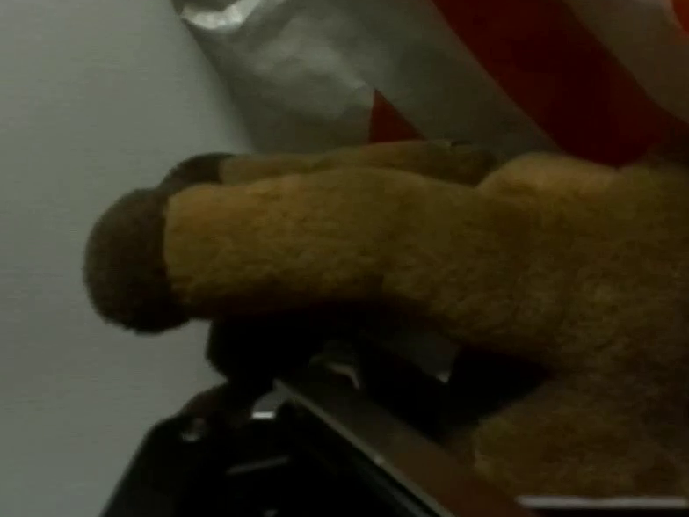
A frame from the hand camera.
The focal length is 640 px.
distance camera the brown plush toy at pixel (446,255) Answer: Roughly 11.0 centimeters
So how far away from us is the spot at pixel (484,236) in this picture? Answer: Roughly 11.0 centimeters
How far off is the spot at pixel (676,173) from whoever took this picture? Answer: Roughly 11.1 centimeters
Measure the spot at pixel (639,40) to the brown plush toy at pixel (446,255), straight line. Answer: Roughly 5.3 centimeters
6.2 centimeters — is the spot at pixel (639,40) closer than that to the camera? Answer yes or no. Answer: No
